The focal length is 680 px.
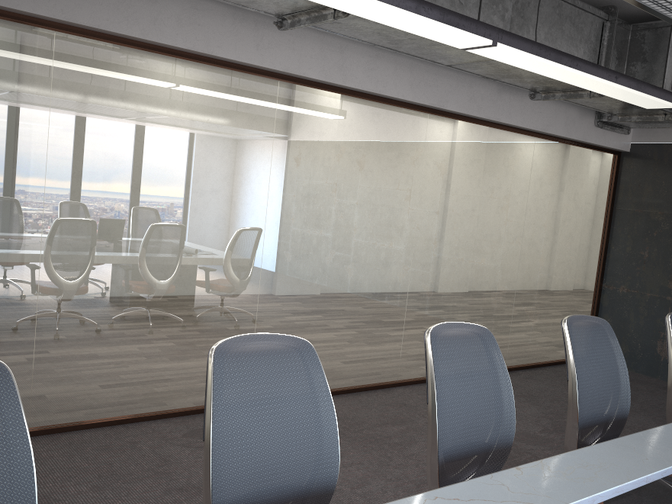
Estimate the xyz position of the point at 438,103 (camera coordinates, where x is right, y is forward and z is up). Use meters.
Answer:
(0.85, 5.68, 1.24)

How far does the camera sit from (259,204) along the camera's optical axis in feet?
15.9

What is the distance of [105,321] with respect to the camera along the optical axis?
424 centimetres

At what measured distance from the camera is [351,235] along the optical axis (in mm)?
5435

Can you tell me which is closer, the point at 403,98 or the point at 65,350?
the point at 65,350

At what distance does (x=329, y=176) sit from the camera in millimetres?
5217

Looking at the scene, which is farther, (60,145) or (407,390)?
(407,390)

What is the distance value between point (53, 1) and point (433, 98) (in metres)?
3.07

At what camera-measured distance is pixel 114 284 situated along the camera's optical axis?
424 centimetres

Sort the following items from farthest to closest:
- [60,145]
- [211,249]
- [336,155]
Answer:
[336,155], [211,249], [60,145]

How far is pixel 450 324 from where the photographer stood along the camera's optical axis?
278cm

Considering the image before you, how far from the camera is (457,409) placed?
2.60 metres

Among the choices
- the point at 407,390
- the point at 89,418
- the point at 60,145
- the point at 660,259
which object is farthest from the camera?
the point at 660,259

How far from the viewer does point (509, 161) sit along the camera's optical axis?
658 cm

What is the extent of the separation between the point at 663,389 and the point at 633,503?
537 centimetres

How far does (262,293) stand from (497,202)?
8.98 feet

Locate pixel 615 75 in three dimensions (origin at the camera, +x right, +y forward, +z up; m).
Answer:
(1.68, 4.11, 1.06)

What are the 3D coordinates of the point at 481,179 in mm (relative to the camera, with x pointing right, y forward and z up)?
(1360, 6356, 677)

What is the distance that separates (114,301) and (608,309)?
229 inches

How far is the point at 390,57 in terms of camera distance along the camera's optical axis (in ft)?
17.3

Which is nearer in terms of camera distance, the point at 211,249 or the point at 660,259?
the point at 211,249

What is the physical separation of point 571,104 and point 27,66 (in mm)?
5184

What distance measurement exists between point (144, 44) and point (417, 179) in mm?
2610
